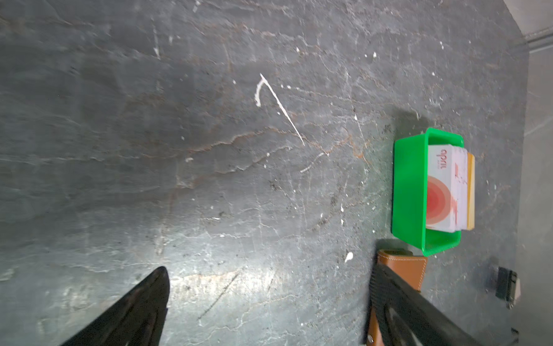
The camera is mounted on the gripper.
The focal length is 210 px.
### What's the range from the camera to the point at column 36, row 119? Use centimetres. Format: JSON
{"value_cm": 10.7}

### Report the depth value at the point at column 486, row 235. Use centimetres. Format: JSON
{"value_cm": 43.8}

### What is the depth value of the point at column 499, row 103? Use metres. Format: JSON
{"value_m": 0.454}

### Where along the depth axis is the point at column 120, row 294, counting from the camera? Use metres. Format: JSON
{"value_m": 0.131}

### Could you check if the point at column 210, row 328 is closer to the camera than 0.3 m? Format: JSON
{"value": true}

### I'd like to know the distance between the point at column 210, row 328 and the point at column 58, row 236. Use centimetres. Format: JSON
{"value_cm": 11.3}

